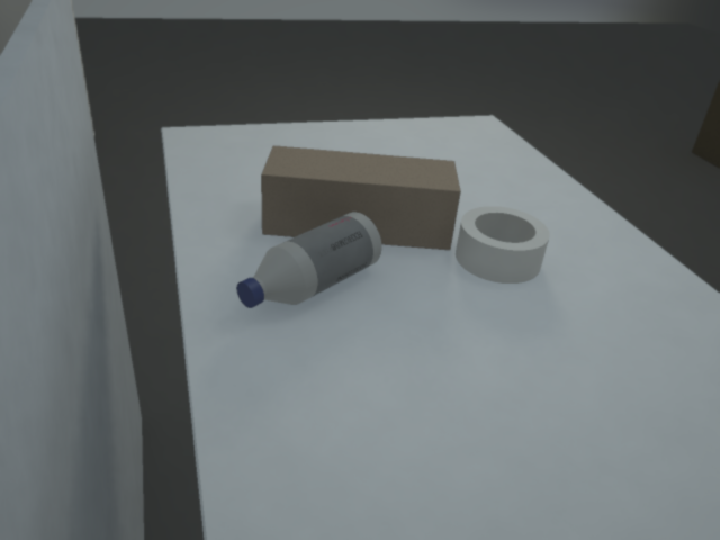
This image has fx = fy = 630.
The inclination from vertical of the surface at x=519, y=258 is 0°.
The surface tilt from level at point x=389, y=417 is 0°.
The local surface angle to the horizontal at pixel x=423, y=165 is 0°.
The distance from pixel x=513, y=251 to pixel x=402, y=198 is 15 centimeters.
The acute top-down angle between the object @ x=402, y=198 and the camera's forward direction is 90°.
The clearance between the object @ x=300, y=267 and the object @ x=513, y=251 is 11 centimeters.
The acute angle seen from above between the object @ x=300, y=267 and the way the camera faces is 40°.
